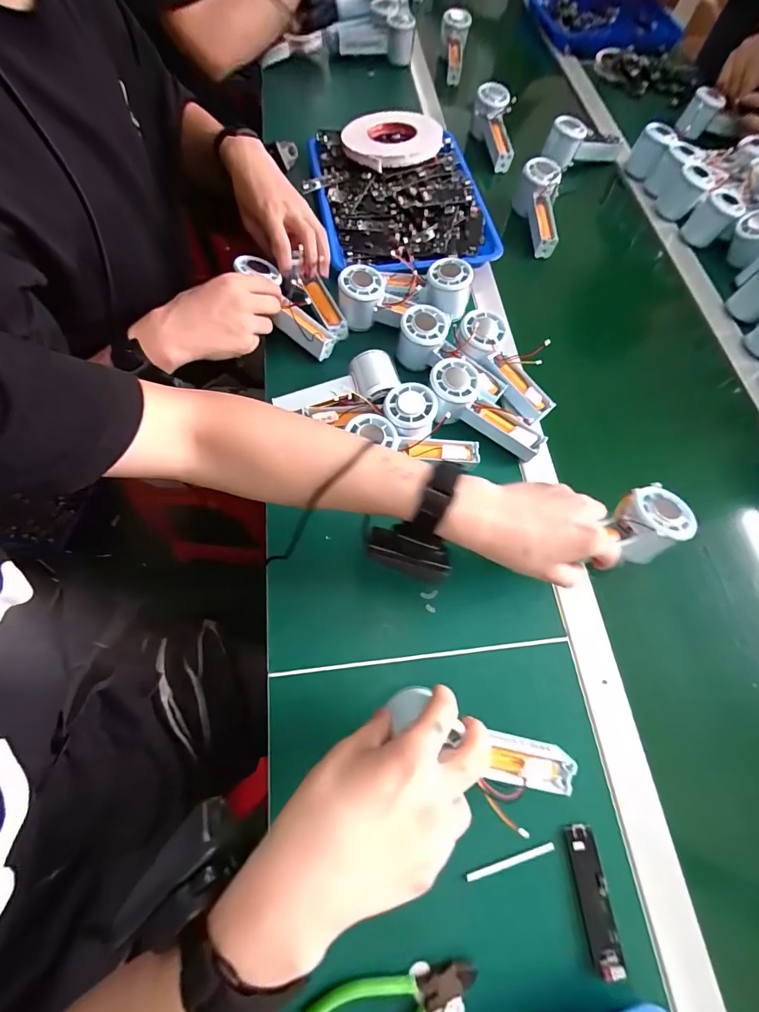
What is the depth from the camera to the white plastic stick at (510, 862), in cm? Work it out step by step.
Edges: (465, 880), (554, 846)
Physical size across the view ≈ 7.8 cm
Size in the image = √((554 - 465)² + (880 - 846)²) = 95 px
Focal length ≈ 400 px
Depth = focal length × physical size / size in the image = 400 × 7.8 / 95 = 32.8 cm
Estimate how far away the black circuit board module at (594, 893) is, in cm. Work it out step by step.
Edges: (575, 823), (613, 983)
Physical size across the view ≈ 13.1 cm
Size in the image = √((613 - 575)² + (983 - 823)²) = 164 px
Depth = focal length × physical size / size in the image = 400 × 13.1 / 164 = 32.0 cm
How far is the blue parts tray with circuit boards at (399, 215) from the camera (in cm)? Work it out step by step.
Edges: (308, 191), (479, 191)
Physical size across the view ≈ 26.0 cm
Size in the image = 479 - 308 = 171 px
Depth = focal length × physical size / size in the image = 400 × 26.0 / 171 = 60.8 cm
